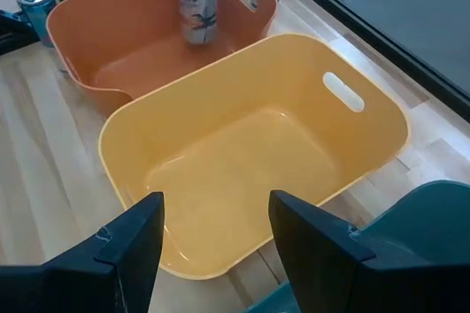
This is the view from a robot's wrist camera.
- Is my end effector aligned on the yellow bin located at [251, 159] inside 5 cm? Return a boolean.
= false
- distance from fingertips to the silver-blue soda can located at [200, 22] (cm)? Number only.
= 37.3
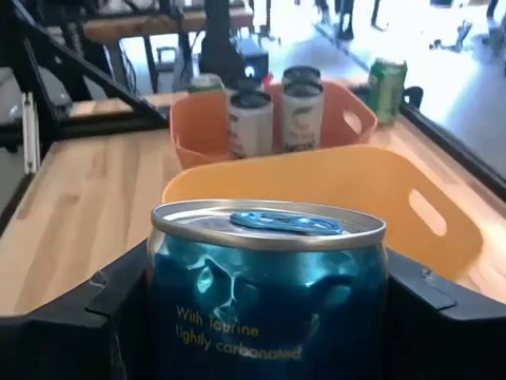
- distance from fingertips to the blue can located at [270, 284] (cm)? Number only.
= 5.5
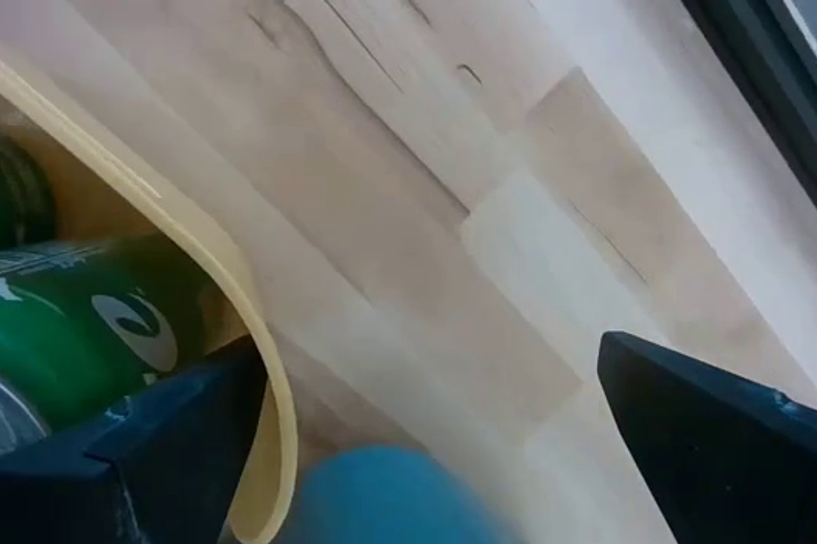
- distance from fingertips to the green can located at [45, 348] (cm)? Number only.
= 7.7
